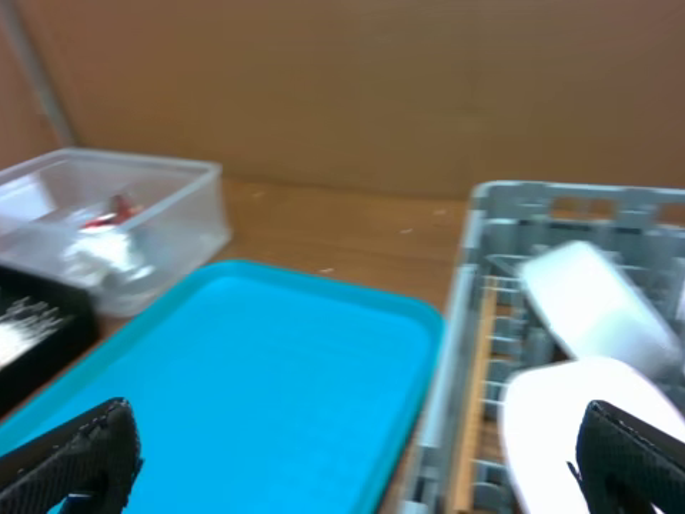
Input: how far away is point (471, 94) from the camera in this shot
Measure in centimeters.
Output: 57.3 centimeters
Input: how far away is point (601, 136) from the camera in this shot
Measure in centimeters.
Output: 53.7 centimeters
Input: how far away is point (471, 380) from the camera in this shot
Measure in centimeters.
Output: 36.7 centimeters
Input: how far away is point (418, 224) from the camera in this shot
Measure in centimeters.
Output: 61.6 centimeters
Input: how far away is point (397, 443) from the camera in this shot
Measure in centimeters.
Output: 33.1 centimeters
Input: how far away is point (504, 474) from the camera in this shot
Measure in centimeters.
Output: 30.2 centimeters
